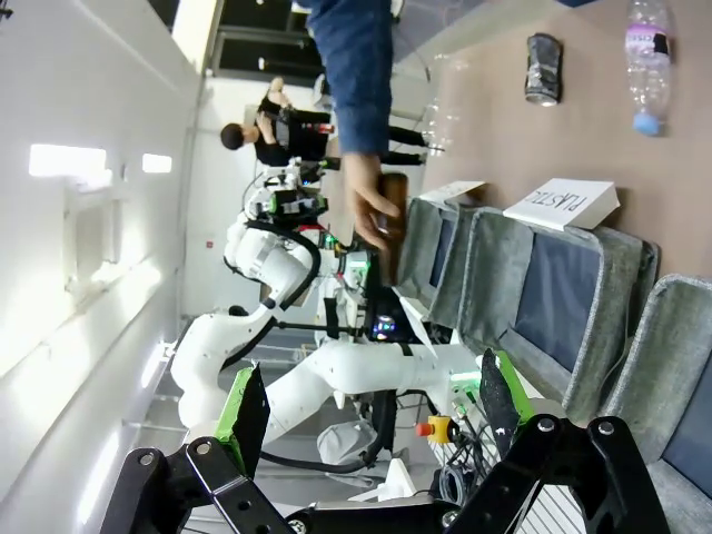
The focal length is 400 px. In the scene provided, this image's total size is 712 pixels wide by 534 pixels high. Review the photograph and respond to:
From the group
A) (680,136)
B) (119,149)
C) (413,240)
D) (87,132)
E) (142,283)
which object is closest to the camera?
(680,136)

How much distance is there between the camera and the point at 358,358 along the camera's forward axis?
0.870 m

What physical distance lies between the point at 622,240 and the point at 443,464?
855 millimetres

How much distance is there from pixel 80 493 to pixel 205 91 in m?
5.424

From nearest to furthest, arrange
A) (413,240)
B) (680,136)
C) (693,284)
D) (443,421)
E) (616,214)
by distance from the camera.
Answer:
(693,284) → (680,136) → (616,214) → (413,240) → (443,421)

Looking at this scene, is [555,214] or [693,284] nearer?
[693,284]

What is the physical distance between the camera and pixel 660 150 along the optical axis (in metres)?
0.354

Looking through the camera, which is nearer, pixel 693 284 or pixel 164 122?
pixel 693 284

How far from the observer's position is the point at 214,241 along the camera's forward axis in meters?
5.798

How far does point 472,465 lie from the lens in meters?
0.910

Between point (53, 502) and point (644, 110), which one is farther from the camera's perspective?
point (53, 502)

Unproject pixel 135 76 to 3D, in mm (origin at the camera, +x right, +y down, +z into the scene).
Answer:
(-2021, -1808, 3008)

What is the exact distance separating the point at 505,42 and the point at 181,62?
195.78 inches

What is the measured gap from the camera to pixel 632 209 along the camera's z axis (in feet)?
1.320

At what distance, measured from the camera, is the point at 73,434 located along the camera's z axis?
2.183m

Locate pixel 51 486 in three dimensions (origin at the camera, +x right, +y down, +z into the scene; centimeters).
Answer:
(-188.9, 131.9, 173.8)

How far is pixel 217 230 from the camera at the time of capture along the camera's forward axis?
5.781m

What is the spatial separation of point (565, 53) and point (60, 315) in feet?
9.336

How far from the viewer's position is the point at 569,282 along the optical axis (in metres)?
0.509

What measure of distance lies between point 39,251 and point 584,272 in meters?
2.567

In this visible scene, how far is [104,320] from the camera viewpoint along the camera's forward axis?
2.868m

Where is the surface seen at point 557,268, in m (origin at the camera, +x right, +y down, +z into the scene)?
(0.289, -0.008, 0.533)

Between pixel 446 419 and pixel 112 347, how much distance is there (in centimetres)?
314.3
